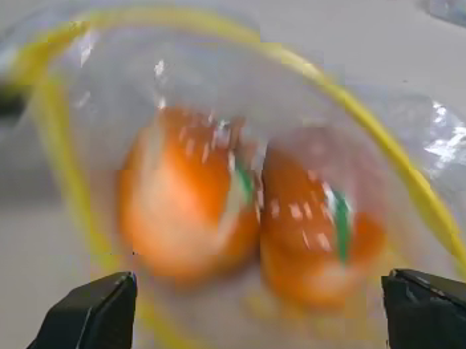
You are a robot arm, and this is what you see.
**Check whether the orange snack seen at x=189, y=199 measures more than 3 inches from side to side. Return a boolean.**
False

